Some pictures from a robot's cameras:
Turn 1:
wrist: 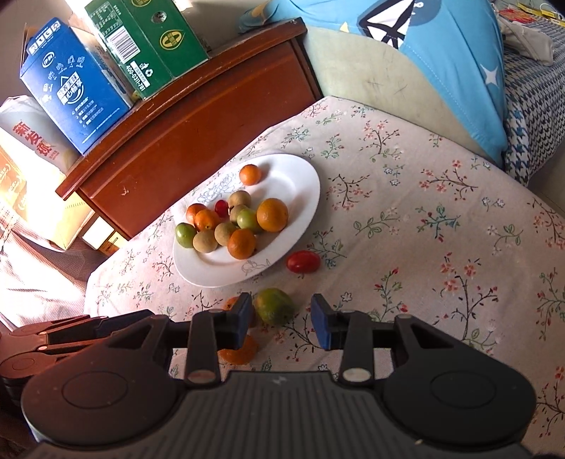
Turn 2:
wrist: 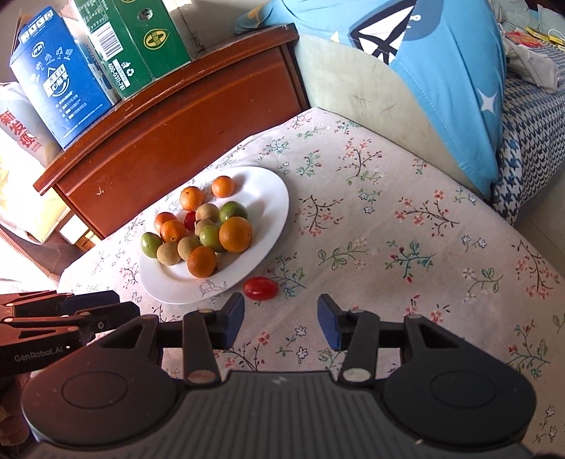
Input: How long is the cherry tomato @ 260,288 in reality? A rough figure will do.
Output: About 0.03m
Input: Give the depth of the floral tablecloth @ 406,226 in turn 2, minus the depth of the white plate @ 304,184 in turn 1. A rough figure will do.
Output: -0.08m
